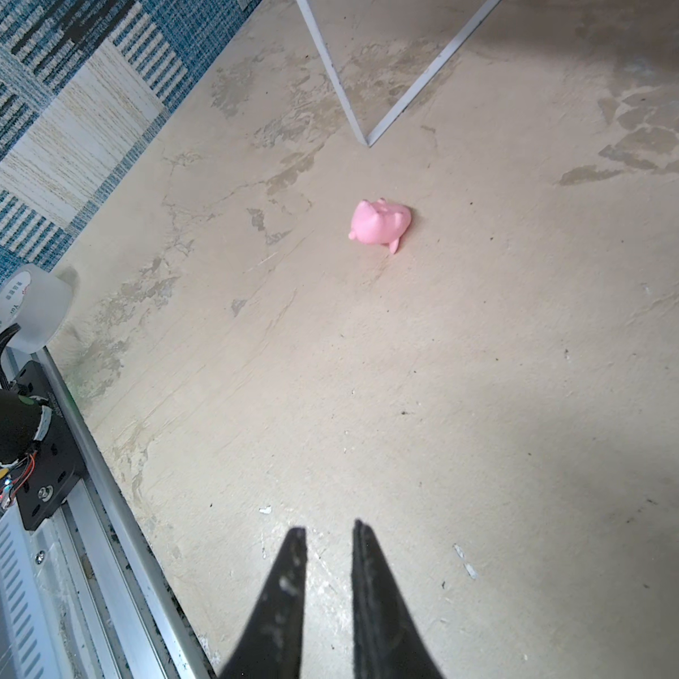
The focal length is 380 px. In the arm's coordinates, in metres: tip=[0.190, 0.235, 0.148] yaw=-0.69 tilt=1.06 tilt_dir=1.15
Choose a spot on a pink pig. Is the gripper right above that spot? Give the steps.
Pink pig: pixel (382, 220)
Going straight down, the gripper lands at: (438, 561)
Error right in the picture ≈ 0.000 m
Error up in the picture ≈ 0.195 m
Picture right, in the arm's axes = (cos(yaw), sin(yaw)) = (cos(-0.69), sin(-0.69)) = (0.771, -0.637)
Picture up, in the arm's axes = (-sin(yaw), cos(yaw)) = (0.637, 0.771)
Move = error right * picture right + error up * picture up = 0.000 * (0.771, -0.637) + 0.195 * (0.637, 0.771) = (0.124, 0.150) m
New position = tip + move = (0.190, 0.235) + (0.124, 0.150) = (0.314, 0.385) m
Distance to move = sqrt(0.124^2 + 0.150^2) = 0.195 m
Lined up (within 0.02 m)? 0.195 >= 0.02, so no
